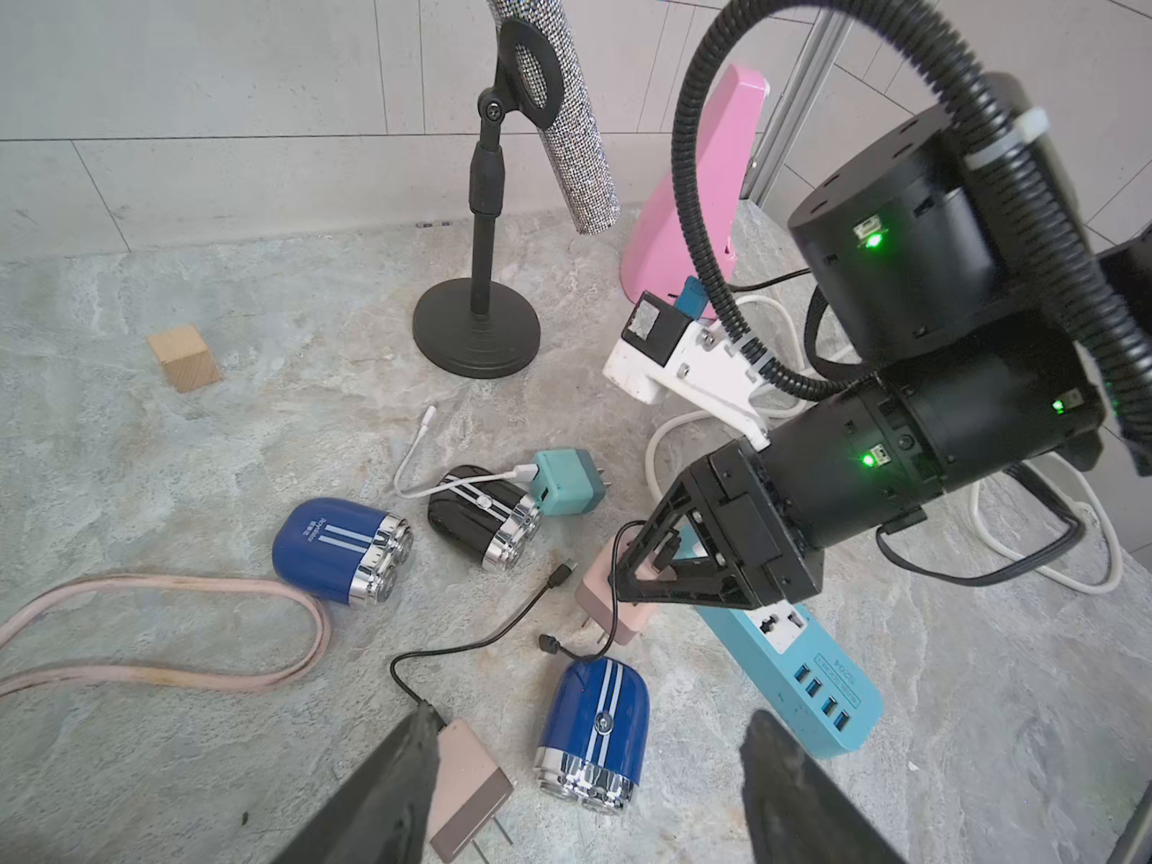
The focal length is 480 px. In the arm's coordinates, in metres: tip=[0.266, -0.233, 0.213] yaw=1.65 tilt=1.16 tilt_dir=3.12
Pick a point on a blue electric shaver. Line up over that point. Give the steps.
Blue electric shaver: at (597, 721)
Where the gripper would land: (500, 820)
Gap right in the picture ≈ 0.044 m
Gap up in the picture ≈ 0.040 m
Picture right, in the arm's axes = (cos(yaw), sin(yaw)) = (cos(1.65), sin(1.65)) = (-0.079, 0.997)
Picture up, in the arm's axes = (-sin(yaw), cos(yaw)) = (-0.997, -0.079)
Move = gap right × picture right + gap up × picture up = 0.044 × (-0.079, 0.997) + 0.040 × (-0.997, -0.079) = (-0.043, 0.041) m
New position = tip + move = (0.266, -0.233) + (-0.043, 0.041) = (0.223, -0.192) m
Length of the move = √((-0.043)² + 0.041²) = 0.059 m
Lined up before the move (within 0.02 m)? 0.059 ≥ 0.02, so no
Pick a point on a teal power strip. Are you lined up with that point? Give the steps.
Teal power strip: at (794, 673)
Where the gripper would land: (500, 820)
Gap right in the picture ≈ 0.175 m
Gap up in the picture ≈ 0.071 m
Picture right, in the arm's axes = (cos(yaw), sin(yaw)) = (cos(1.65), sin(1.65)) = (-0.079, 0.997)
Picture up, in the arm's axes = (-sin(yaw), cos(yaw)) = (-0.997, -0.079)
Move = gap right × picture right + gap up × picture up = 0.175 × (-0.079, 0.997) + 0.071 × (-0.997, -0.079) = (-0.085, 0.169) m
New position = tip + move = (0.266, -0.233) + (-0.085, 0.169) = (0.181, -0.064) m
Length of the move = √((-0.085)² + 0.169²) = 0.189 m
Lined up (within 0.02 m)? 0.189 ≥ 0.02, so no
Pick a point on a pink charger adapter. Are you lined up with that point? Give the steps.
Pink charger adapter: at (600, 603)
Where the gripper would land: (500, 820)
Gap right in the picture ≈ 0.048 m
Gap up in the picture ≈ 0.105 m
Picture right, in the arm's axes = (cos(yaw), sin(yaw)) = (cos(1.65), sin(1.65)) = (-0.079, 0.997)
Picture up, in the arm's axes = (-sin(yaw), cos(yaw)) = (-0.997, -0.079)
Move = gap right × picture right + gap up × picture up = 0.048 × (-0.079, 0.997) + 0.105 × (-0.997, -0.079) = (-0.108, 0.040) m
New position = tip + move = (0.266, -0.233) + (-0.108, 0.040) = (0.158, -0.193) m
Length of the move = √((-0.108)² + 0.040²) = 0.115 m
Lined up (within 0.02 m)? 0.115 ≥ 0.02, so no
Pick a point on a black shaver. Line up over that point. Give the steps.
Black shaver: at (484, 516)
Where the gripper would land: (500, 820)
Gap right in the picture ≈ -0.031 m
Gap up in the picture ≈ 0.150 m
Picture right, in the arm's axes = (cos(yaw), sin(yaw)) = (cos(1.65), sin(1.65)) = (-0.079, 0.997)
Picture up, in the arm's axes = (-sin(yaw), cos(yaw)) = (-0.997, -0.079)
Move = gap right × picture right + gap up × picture up = -0.031 × (-0.079, 0.997) + 0.150 × (-0.997, -0.079) = (-0.147, -0.043) m
New position = tip + move = (0.266, -0.233) + (-0.147, -0.043) = (0.119, -0.276) m
Length of the move = √((-0.147)² + (-0.043)²) = 0.153 m
Lined up before the move (within 0.02 m)? 0.153 ≥ 0.02, so no
